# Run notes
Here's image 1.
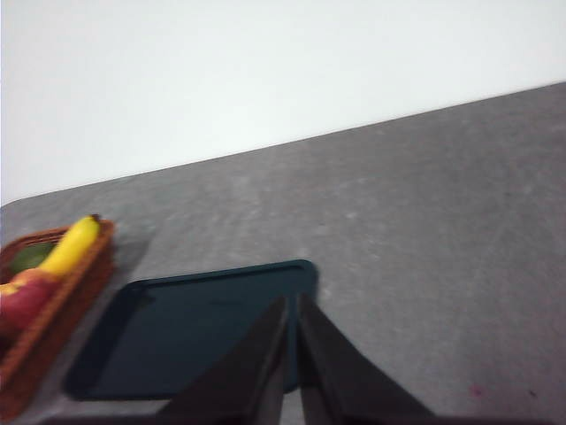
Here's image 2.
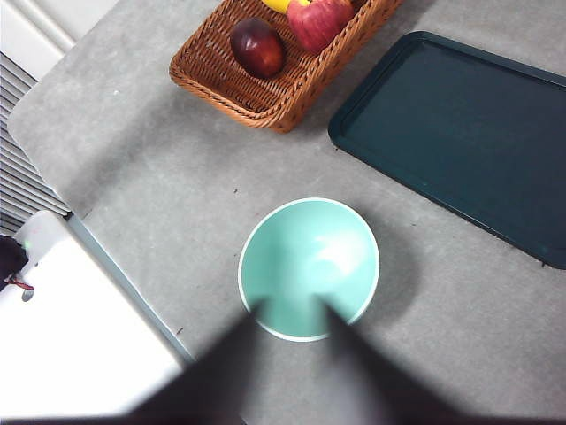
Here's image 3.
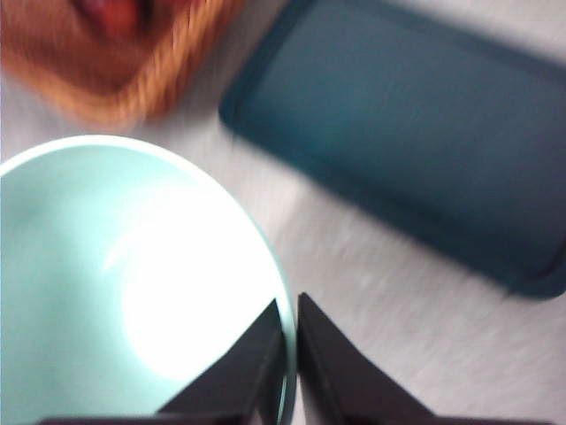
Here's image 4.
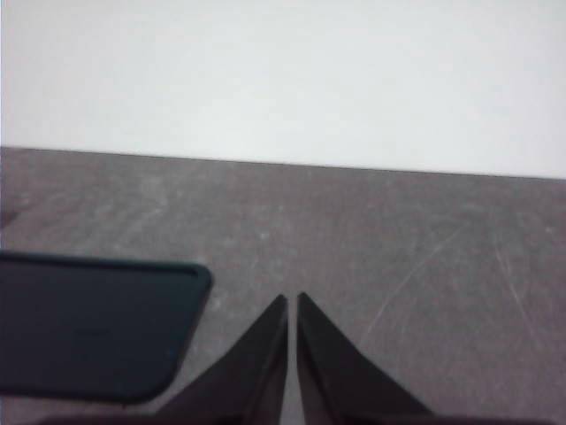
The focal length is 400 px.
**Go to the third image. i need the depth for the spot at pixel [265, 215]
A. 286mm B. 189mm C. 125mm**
A

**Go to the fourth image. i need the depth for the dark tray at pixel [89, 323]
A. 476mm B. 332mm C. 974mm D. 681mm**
B

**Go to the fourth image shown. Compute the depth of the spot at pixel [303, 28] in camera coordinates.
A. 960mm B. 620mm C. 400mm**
B

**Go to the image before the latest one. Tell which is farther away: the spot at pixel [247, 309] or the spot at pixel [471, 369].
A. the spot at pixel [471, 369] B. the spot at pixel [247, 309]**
A

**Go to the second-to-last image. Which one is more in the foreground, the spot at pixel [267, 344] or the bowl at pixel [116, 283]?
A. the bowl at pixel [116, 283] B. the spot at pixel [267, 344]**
B

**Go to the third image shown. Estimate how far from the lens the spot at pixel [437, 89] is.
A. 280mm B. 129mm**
A

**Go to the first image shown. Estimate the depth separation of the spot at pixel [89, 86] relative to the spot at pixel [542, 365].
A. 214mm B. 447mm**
B

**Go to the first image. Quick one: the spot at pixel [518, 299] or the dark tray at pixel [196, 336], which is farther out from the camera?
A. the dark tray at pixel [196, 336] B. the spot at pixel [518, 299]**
A

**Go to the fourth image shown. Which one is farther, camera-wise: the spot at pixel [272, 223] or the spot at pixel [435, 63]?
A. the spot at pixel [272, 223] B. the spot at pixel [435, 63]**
B

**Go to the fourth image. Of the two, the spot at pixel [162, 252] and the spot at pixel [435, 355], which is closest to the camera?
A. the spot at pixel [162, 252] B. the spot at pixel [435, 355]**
B

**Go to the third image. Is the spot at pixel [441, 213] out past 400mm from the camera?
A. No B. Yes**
A

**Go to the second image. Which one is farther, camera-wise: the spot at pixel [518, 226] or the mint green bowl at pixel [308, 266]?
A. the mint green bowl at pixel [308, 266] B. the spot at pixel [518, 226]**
A

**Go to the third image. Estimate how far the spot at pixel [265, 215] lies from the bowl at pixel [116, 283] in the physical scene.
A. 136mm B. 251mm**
A

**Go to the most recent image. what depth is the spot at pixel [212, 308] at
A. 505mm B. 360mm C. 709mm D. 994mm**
B

